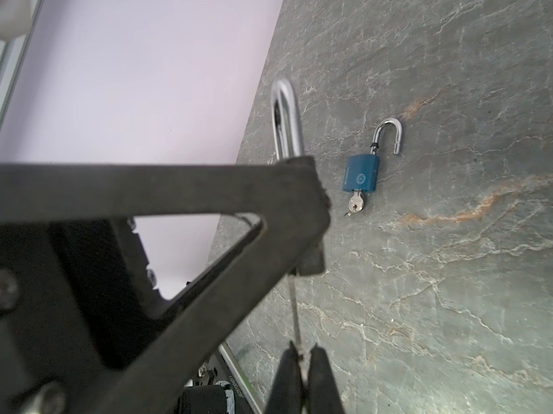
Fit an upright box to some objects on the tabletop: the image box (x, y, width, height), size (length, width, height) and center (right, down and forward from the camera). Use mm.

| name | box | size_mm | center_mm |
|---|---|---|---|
| blue padlock | [342, 117, 60, 99] | [97, 33, 15] | [92, -41, 305] |

